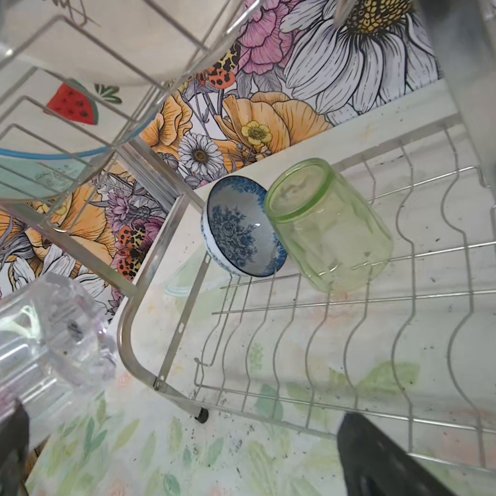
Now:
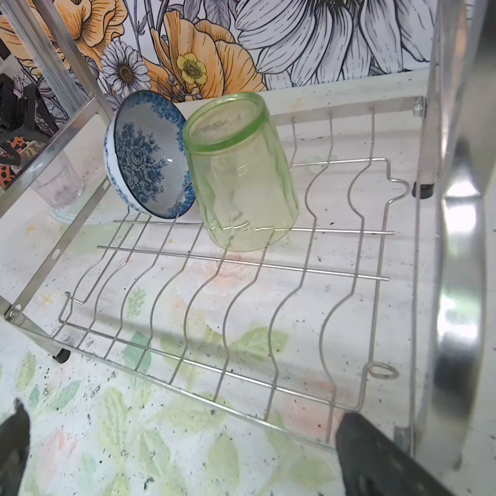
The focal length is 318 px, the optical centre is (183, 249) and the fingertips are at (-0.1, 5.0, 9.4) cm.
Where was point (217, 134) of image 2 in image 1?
[294, 200]
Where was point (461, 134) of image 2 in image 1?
out of view
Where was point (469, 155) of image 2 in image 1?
out of view
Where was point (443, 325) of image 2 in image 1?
out of view
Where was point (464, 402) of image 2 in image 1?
out of view
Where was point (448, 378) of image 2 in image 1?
out of view
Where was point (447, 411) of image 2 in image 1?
out of view
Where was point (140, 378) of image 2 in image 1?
[277, 428]
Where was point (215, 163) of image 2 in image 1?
[298, 226]
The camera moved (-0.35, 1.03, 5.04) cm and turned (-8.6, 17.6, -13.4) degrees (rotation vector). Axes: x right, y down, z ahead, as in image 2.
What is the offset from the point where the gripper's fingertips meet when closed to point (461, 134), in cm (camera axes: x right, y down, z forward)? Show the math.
In image 1: out of view, so can't triangulate
Estimated depth ≈ 9.8 cm
Right of the camera ≈ 8.6 cm
Down from the camera ≈ -3.4 cm
From the fingertips = (right, down, depth) - fingertips = (8.6, -3.4, 9.8) - (-0.1, 5.0, 9.4) = (8.7, -8.4, 0.4) cm
Between the fingers? no
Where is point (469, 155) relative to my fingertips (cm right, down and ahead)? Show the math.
In image 1: out of view, so can't triangulate
Estimated depth ≈ 10.1 cm
Right of the camera ≈ 9.1 cm
Down from the camera ≈ -2.8 cm
From the fingertips = (right, down, depth) - fingertips = (9.1, -2.8, 10.1) - (-0.1, 5.0, 9.4) = (9.2, -7.8, 0.7) cm
Between the fingers? no
